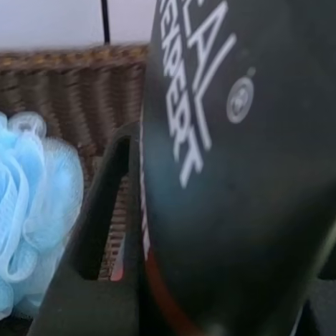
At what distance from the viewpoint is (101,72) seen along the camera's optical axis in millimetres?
306

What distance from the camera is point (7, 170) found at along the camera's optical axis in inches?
9.81

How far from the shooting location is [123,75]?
31.3 centimetres

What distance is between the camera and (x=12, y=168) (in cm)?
25.0

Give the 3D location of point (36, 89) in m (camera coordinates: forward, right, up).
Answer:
(0.308, -0.089, 0.053)

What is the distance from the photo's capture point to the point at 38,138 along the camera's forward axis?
290 millimetres

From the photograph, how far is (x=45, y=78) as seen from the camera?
301 mm

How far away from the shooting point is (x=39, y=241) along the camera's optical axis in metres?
0.253

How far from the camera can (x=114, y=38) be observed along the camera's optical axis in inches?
12.28

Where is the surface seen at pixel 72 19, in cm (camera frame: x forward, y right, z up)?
(29.1, -6.1, 9.6)

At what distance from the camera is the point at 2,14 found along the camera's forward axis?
28.1 cm

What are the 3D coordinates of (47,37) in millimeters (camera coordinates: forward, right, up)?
(302, -80, 87)
